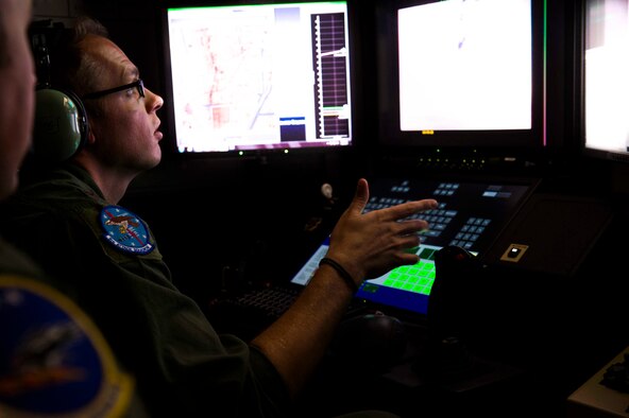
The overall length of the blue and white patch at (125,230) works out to 0.1m.
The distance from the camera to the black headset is 1.6m.
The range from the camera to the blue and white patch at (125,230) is 1.5m.
